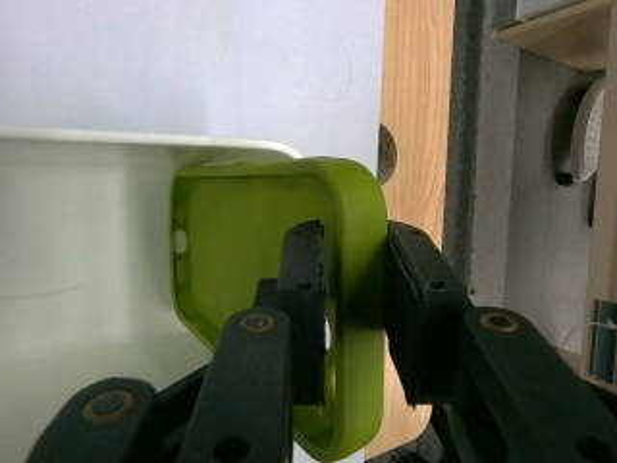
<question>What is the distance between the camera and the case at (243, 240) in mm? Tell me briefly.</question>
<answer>I'd estimate 168mm.</answer>
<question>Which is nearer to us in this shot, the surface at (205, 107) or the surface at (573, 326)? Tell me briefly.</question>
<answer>I'd say the surface at (205, 107).</answer>
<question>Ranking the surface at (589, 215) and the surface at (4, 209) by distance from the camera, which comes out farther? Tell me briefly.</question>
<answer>The surface at (589, 215) lies farther out.</answer>
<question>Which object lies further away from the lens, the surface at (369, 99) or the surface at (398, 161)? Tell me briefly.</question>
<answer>The surface at (398, 161) is the farther one.</answer>
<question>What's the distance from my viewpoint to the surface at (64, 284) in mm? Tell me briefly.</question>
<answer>The surface at (64, 284) sits about 195mm away.</answer>
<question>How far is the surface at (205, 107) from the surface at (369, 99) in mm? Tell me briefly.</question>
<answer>Approximately 115mm.</answer>
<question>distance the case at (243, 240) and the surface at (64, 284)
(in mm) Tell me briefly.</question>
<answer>I get 93mm.</answer>
